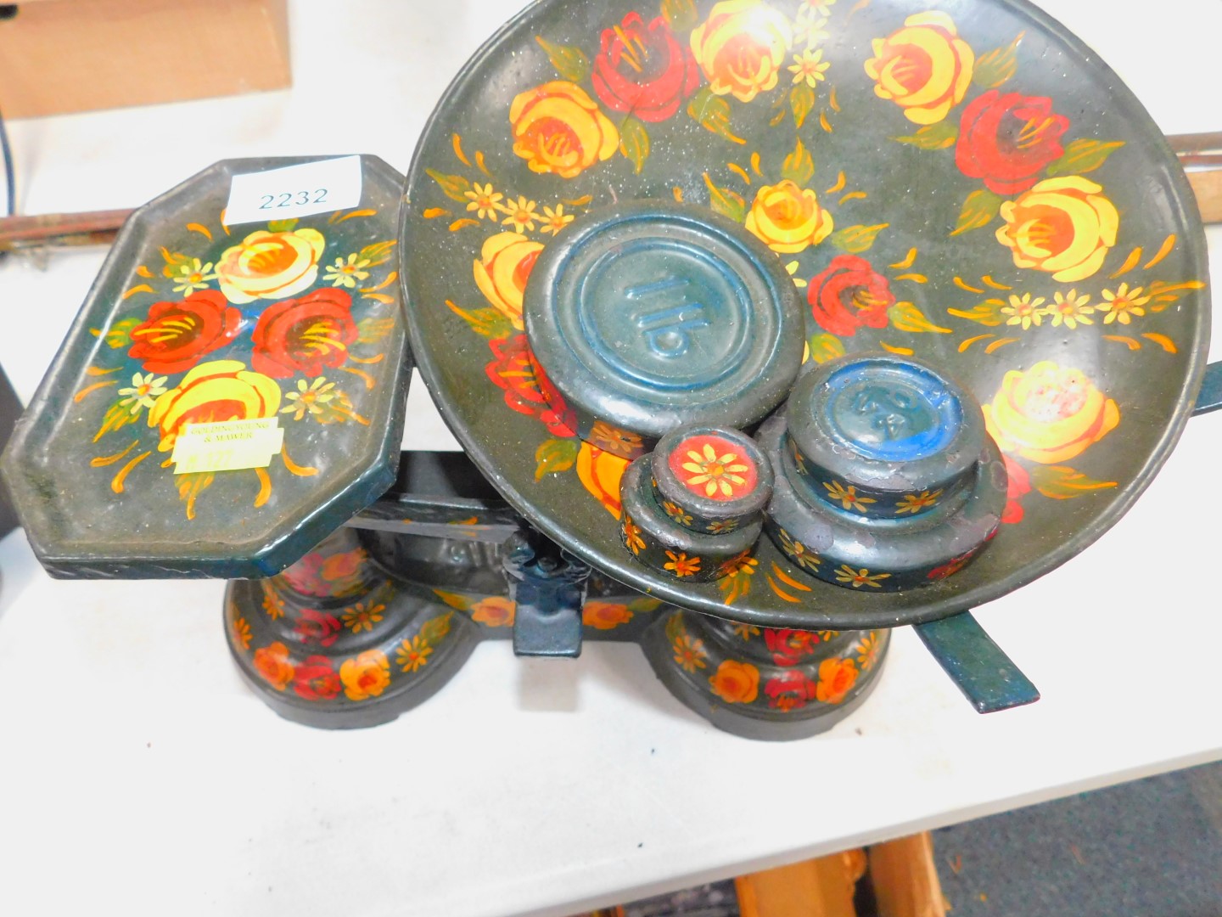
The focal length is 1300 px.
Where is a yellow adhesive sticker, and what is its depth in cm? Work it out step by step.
Pixel: (227, 445)
Edge pixels: (170, 455), (283, 435)
Size in pixels = √((283 - 170)² + (455 - 435)²) = 115 px
Physical size ≈ 3.3 cm
Distance = focal length · physical size / size in pixels = 1300 · 3.3 / 115 = 37.3 cm
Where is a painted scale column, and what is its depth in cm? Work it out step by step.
Pixel: (342, 638)
Edge pixels: (225, 621), (467, 655)
Size in pixels = √((467 - 225)² + (655 - 621)²) = 244 px
Physical size ≈ 8.4 cm
Distance = focal length · physical size / size in pixels = 1300 · 8.4 / 244 = 44.8 cm
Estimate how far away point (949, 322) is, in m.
0.384
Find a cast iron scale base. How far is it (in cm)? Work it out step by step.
Pixel: (504, 589)
Edge pixels: (230, 585), (880, 663)
Size in pixels = √((880 - 230)² + (663 - 585)²) = 655 px
Physical size ≈ 22.3 cm
Distance = focal length · physical size / size in pixels = 1300 · 22.3 / 655 = 44.3 cm
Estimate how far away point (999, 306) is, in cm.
38.1
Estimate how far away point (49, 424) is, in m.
0.375
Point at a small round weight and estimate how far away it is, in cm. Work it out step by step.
Pixel: (663, 321)
Edge pixels: (525, 299), (802, 342)
Size in pixels = √((802 - 525)² + (342 - 299)²) = 280 px
Physical size ≈ 7.7 cm
Distance = focal length · physical size / size in pixels = 1300 · 7.7 / 280 = 35.8 cm
